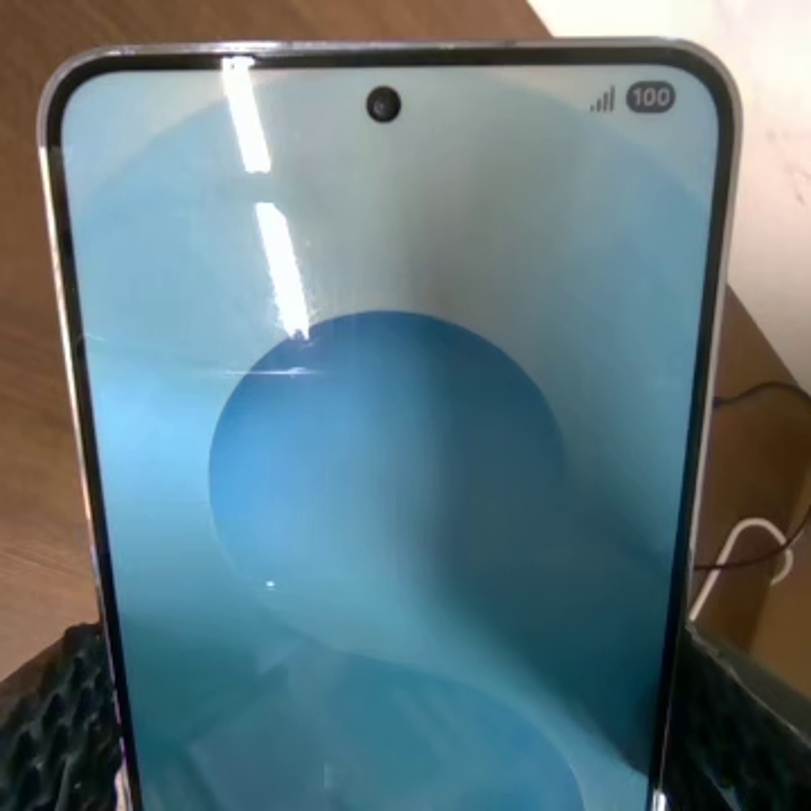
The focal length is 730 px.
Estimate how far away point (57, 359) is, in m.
0.363
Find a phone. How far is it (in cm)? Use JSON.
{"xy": [388, 235], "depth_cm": 7.8}
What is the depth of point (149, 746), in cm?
9.4
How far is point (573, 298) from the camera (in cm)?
7.9
